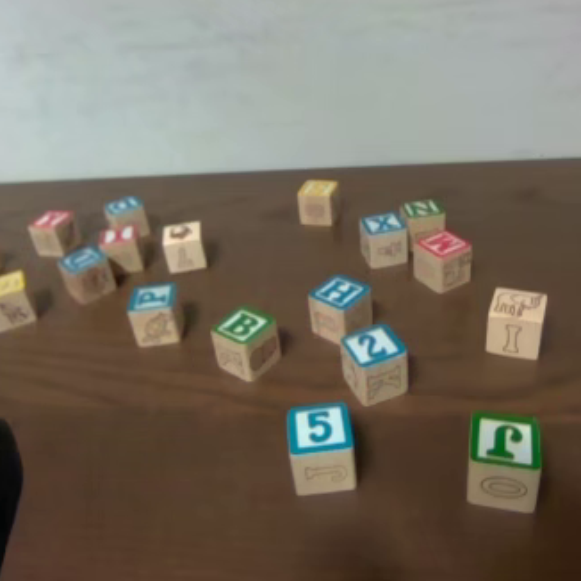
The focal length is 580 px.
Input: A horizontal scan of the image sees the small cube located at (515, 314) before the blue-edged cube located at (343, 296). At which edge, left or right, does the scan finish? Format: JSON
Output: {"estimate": "left"}
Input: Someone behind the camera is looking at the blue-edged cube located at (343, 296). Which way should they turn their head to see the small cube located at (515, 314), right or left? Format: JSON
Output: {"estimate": "right"}
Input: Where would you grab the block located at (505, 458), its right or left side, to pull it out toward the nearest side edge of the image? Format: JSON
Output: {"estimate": "right"}
